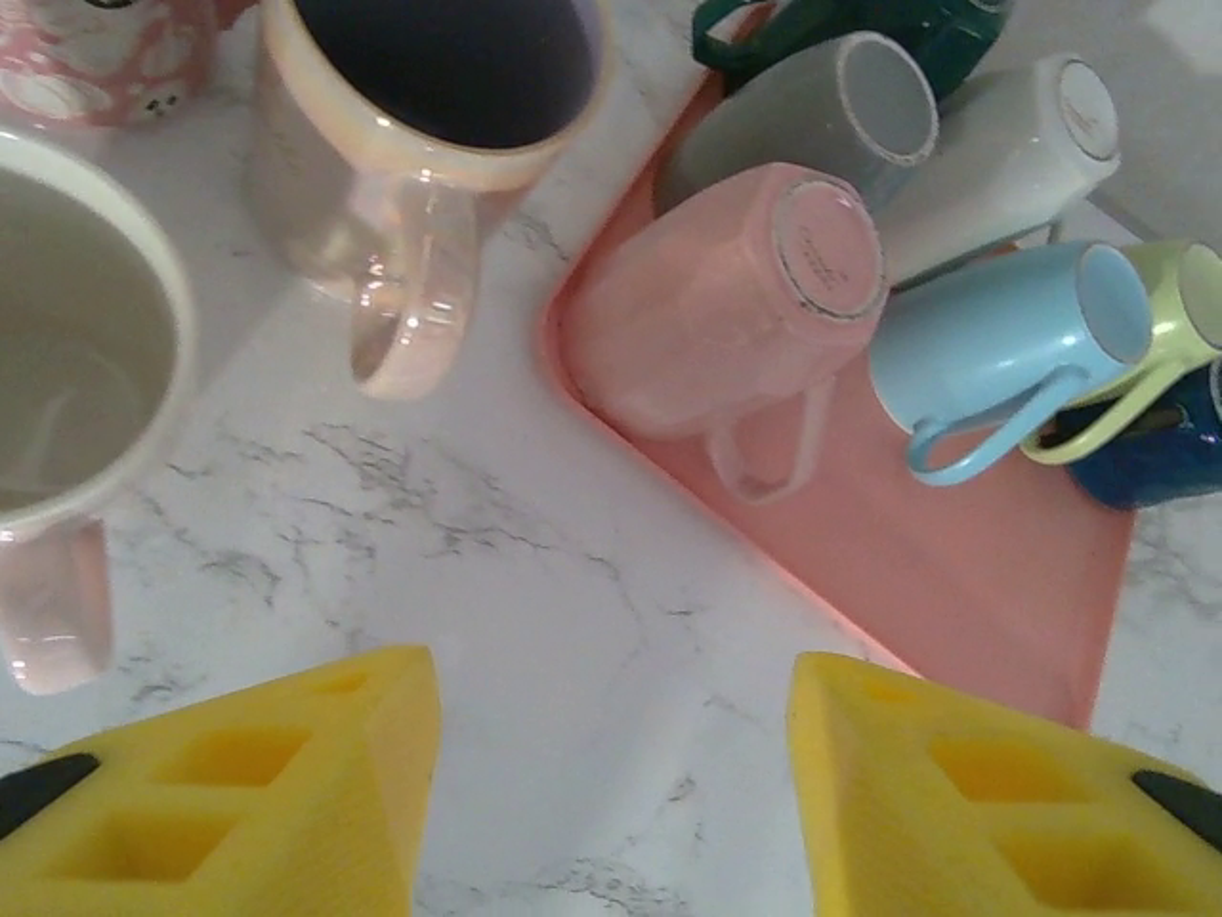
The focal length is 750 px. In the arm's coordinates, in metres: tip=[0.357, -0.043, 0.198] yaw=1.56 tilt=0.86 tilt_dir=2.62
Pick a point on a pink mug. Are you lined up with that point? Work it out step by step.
Pink mug: at (726, 316)
Where the gripper would land, going straight down: (352, 638)
Gap right in the picture ≈ 0.087 m
Gap up in the picture ≈ 0.099 m
Picture right, in the arm's axes = (cos(yaw), sin(yaw)) = (cos(1.56), sin(1.56)) = (0.011, 1.000)
Picture up, in the arm's axes = (-sin(yaw), cos(yaw)) = (-1.000, 0.011)
Move = gap right * picture right + gap up * picture up = 0.087 * (0.011, 1.000) + 0.099 * (-1.000, 0.011) = (-0.098, 0.088) m
Target = tip + move = (0.357, -0.043) + (-0.098, 0.088) = (0.259, 0.045) m
Distance to move = sqrt((-0.098)^2 + 0.088^2) = 0.132 m
Lined up (within 0.02 m)? 0.132 >= 0.02, so no
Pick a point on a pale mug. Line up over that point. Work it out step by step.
Pale mug: at (58, 363)
Where the gripper would land, going straight down: (352, 638)
Gap right in the picture ≈ -0.093 m
Gap up in the picture ≈ 0.081 m
Picture right, in the arm's axes = (cos(yaw), sin(yaw)) = (cos(1.56), sin(1.56)) = (0.011, 1.000)
Picture up, in the arm's axes = (-sin(yaw), cos(yaw)) = (-1.000, 0.011)
Move = gap right * picture right + gap up * picture up = -0.093 * (0.011, 1.000) + 0.081 * (-1.000, 0.011) = (-0.082, -0.092) m
Target = tip + move = (0.357, -0.043) + (-0.082, -0.092) = (0.275, -0.135) m
Distance to move = sqrt((-0.082)^2 + (-0.092)^2) = 0.123 m
Lined up before moving (within 0.02 m)? 0.123 >= 0.02, so no
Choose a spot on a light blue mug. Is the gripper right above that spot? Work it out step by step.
Light blue mug: at (972, 344)
Where the gripper would land, going straight down: (352, 638)
Gap right in the picture ≈ 0.255 m
Gap up in the picture ≈ 0.132 m
Picture right, in the arm's axes = (cos(yaw), sin(yaw)) = (cos(1.56), sin(1.56)) = (0.011, 1.000)
Picture up, in the arm's axes = (-sin(yaw), cos(yaw)) = (-1.000, 0.011)
Move = gap right * picture right + gap up * picture up = 0.255 * (0.011, 1.000) + 0.132 * (-1.000, 0.011) = (-0.129, 0.256) m
Target = tip + move = (0.357, -0.043) + (-0.129, 0.256) = (0.228, 0.213) m
Distance to move = sqrt((-0.129)^2 + 0.256^2) = 0.287 m
Lined up (within 0.02 m)? 0.287 >= 0.02, so no
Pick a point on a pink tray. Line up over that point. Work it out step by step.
Pink tray: at (955, 575)
Where the gripper would land, going straight down: (352, 638)
Gap right in the picture ≈ 0.307 m
Gap up in the picture ≈ 0.030 m
Picture right, in the arm's axes = (cos(yaw), sin(yaw)) = (cos(1.56), sin(1.56)) = (0.011, 1.000)
Picture up, in the arm's axes = (-sin(yaw), cos(yaw)) = (-1.000, 0.011)
Move = gap right * picture right + gap up * picture up = 0.307 * (0.011, 1.000) + 0.030 * (-1.000, 0.011) = (-0.027, 0.307) m
Target = tip + move = (0.357, -0.043) + (-0.027, 0.307) = (0.330, 0.264) m
Distance to move = sqrt((-0.027)^2 + 0.307^2) = 0.308 m
Lined up before moving (within 0.02 m)? 0.308 >= 0.02, so no
